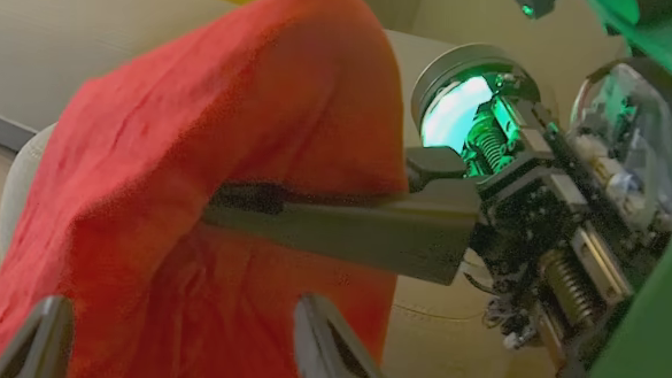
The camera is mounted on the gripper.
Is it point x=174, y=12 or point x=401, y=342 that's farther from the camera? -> point x=174, y=12
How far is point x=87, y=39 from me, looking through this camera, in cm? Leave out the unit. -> 96.5
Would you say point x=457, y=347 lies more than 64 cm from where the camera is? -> no
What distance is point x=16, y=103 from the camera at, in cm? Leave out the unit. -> 105.1
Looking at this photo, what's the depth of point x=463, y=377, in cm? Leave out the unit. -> 50.7
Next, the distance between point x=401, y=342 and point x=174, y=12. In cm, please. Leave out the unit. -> 92.9
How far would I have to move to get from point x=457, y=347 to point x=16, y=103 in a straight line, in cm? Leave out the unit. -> 98.0
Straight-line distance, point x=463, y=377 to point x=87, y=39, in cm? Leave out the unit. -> 83.9
